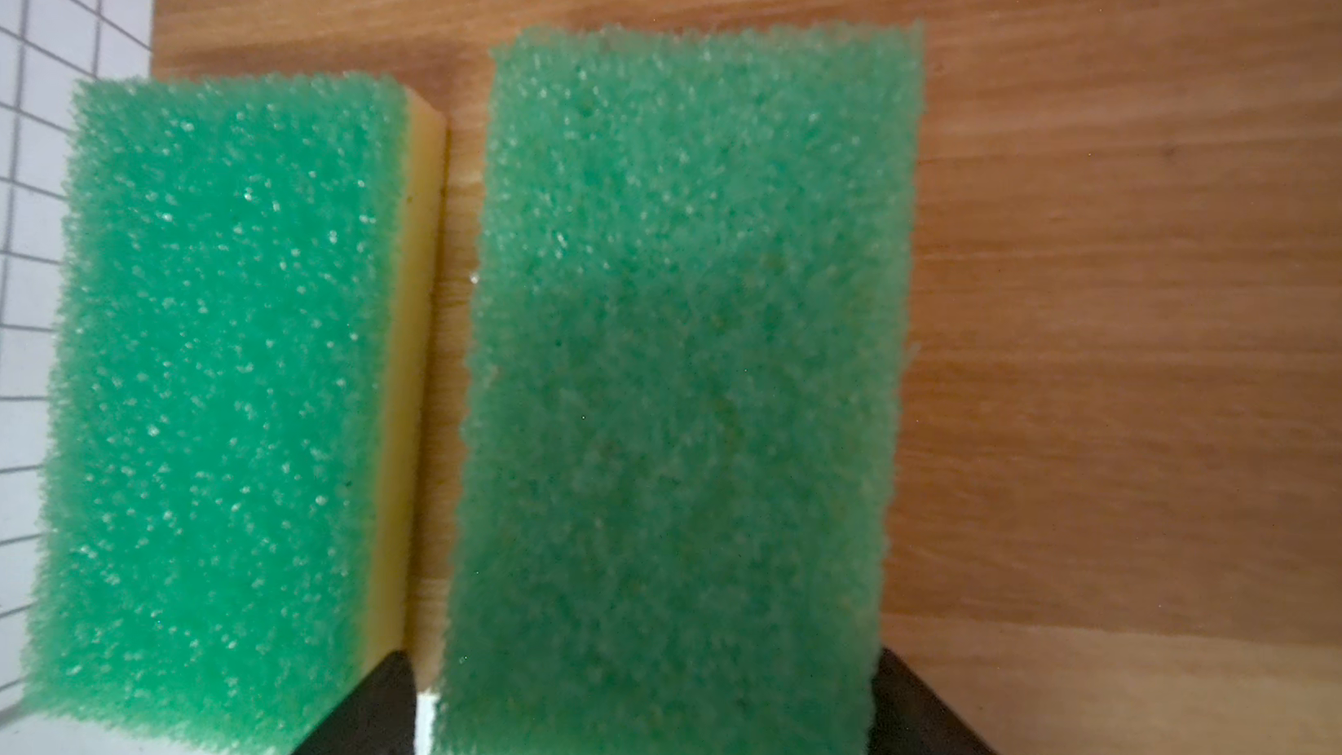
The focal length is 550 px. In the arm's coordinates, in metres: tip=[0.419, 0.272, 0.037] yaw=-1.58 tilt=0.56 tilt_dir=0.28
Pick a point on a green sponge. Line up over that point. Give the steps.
Green sponge: at (682, 354)
Going straight down, the gripper lands at: (636, 679)
Error right in the image ~ 0.009 m
Error up in the image ~ 0.052 m
Image right, in the arm's axes = (cos(yaw), sin(yaw)) = (cos(-1.58), sin(-1.58)) = (-0.009, -1.000)
Image up, in the arm's axes = (-sin(yaw), cos(yaw)) = (1.000, -0.009)
Move = error right * image right + error up * image up = 0.009 * (-0.009, -1.000) + 0.052 * (1.000, -0.009) = (0.052, -0.009) m
Goal = tip + move = (0.419, 0.272) + (0.052, -0.009) = (0.471, 0.263) m
Length of the move = sqrt(0.052**2 + (-0.009)**2) = 0.053 m
Lined up already (within 0.02 m)? 0.053 >= 0.02, so no
